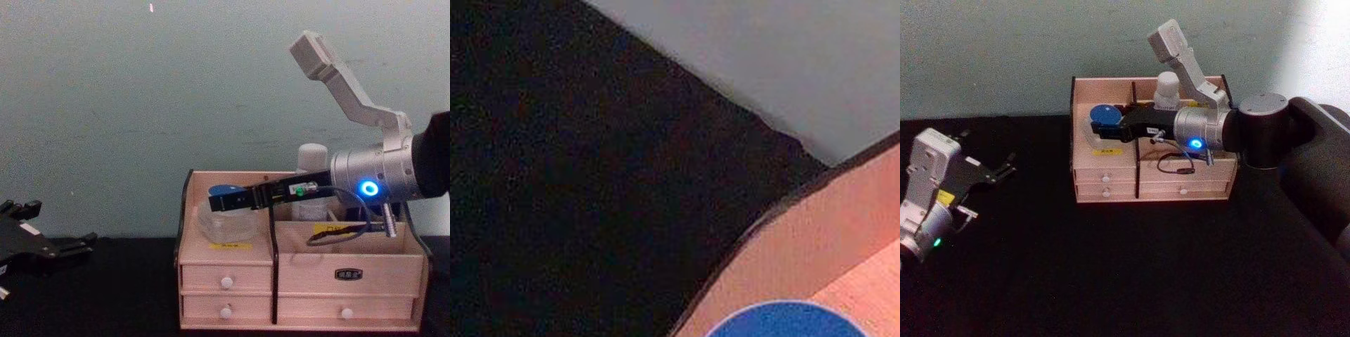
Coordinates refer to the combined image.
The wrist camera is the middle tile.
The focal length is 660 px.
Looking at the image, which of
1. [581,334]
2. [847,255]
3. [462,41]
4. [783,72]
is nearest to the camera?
[847,255]

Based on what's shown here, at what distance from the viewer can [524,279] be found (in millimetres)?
406

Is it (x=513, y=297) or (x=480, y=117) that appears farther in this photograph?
(x=480, y=117)

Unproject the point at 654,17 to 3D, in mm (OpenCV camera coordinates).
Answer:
(-16, -130, 579)

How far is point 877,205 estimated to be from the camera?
250 mm

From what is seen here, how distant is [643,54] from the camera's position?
23.03 inches

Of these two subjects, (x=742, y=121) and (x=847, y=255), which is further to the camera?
(x=742, y=121)

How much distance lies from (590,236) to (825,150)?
0.17 m

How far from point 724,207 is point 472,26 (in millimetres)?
373

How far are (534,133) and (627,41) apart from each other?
139mm

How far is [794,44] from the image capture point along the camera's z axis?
0.42 m

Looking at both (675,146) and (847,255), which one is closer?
(847,255)

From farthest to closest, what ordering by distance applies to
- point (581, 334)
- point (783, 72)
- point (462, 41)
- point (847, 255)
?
point (462, 41)
point (783, 72)
point (581, 334)
point (847, 255)

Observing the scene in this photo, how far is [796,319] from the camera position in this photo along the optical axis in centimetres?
15.4

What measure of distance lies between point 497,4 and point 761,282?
0.55m

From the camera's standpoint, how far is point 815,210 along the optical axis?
230 mm

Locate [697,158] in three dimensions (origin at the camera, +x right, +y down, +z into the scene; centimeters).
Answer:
(1.7, -0.7, 46.8)

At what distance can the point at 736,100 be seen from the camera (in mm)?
528

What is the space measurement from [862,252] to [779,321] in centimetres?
12.0

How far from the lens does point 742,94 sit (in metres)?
0.51

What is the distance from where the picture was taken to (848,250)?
10.08 inches

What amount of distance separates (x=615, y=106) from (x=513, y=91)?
0.10m

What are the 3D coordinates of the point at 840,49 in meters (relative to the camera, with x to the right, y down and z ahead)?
(0.099, -0.071, 0.389)
